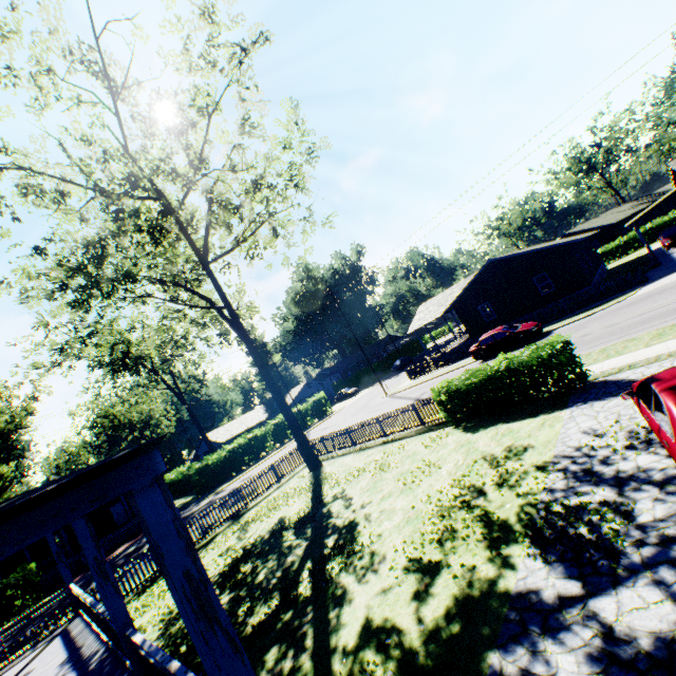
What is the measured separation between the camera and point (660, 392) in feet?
17.4

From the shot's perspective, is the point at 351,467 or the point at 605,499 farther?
the point at 351,467

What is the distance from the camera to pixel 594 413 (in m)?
9.18

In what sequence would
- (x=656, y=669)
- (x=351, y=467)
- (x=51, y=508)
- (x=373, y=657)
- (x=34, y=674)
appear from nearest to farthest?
(x=51, y=508), (x=656, y=669), (x=373, y=657), (x=34, y=674), (x=351, y=467)

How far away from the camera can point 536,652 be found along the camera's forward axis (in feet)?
13.9

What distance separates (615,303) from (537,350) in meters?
13.5

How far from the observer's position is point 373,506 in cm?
1078

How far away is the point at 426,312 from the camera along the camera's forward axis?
121 feet

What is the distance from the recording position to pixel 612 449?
722 cm

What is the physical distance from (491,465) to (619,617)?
532cm

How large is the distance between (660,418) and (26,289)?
26.5m

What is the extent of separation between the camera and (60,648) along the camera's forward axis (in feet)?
32.8

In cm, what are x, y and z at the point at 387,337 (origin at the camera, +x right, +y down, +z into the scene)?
(1136, -12, 7819)

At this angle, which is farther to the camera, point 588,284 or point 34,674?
point 588,284

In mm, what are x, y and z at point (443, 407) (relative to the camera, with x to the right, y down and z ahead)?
(4441, 2923, 14281)

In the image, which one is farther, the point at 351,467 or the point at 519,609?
the point at 351,467

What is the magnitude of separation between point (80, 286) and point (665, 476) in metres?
22.6

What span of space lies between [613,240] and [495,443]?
174 feet

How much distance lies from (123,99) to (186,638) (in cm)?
1918

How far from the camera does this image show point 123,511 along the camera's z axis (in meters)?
37.7

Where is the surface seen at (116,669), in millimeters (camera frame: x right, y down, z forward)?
(-4637, 6938, 7082)

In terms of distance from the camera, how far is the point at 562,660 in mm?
4000

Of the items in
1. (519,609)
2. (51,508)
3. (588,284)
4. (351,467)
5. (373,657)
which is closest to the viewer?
(51,508)
